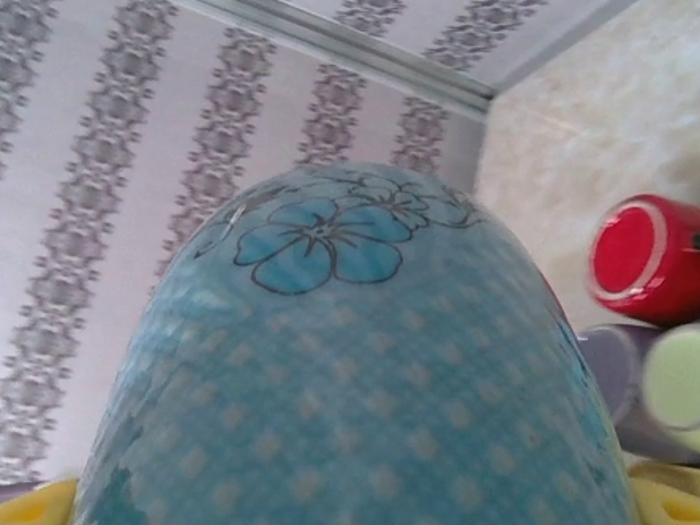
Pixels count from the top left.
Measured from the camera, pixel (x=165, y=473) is 6.1 cm away.
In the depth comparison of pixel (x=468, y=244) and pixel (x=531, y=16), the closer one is pixel (x=468, y=244).
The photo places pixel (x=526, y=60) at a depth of 83.1 cm.
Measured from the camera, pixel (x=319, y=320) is 7.2 cm away.
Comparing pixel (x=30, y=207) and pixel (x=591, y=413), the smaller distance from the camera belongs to pixel (x=591, y=413).
